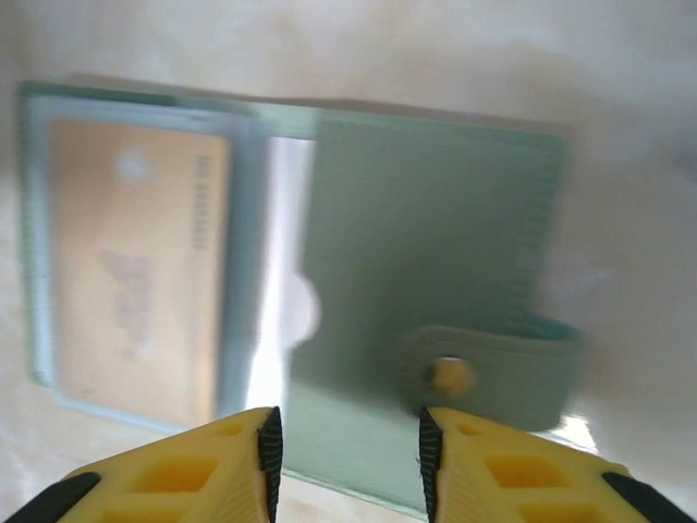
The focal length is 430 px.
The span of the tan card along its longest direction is 89 mm.
